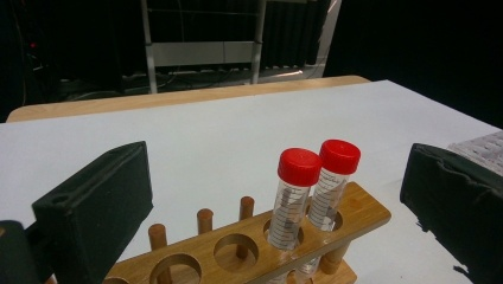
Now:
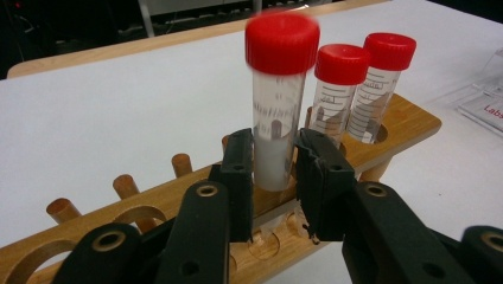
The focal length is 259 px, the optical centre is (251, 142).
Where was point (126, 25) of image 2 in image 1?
[131, 71]
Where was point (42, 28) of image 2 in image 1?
[50, 67]
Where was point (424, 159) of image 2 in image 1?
[389, 238]
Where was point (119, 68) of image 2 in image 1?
[116, 121]
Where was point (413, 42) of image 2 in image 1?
[358, 151]
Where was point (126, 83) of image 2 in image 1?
[120, 137]
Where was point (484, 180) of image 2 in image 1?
[443, 265]
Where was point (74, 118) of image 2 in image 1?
[63, 168]
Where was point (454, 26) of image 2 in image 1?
[423, 112]
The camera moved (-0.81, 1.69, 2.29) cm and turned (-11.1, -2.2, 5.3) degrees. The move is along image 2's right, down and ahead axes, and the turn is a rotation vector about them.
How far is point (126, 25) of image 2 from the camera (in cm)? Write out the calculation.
Match in image 1: (131, 71)
Lens distortion: small
With the camera's turn undone = (131, 71) rotated by (11.1, 2.2, -5.3) degrees = (126, 27)
Disparity in y = 27 − 25 = 2 px, too small to triangulate
Depth by eye ≈ 192.3 cm
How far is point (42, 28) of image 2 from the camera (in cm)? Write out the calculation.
Match in image 1: (50, 67)
Lens distortion: small
With the camera's turn undone = (50, 67) rotated by (11.1, 2.2, -5.3) degrees = (43, 32)
Disparity in y = 32 − 28 = 4 px, too small to triangulate
Depth by eye ≈ 148.0 cm
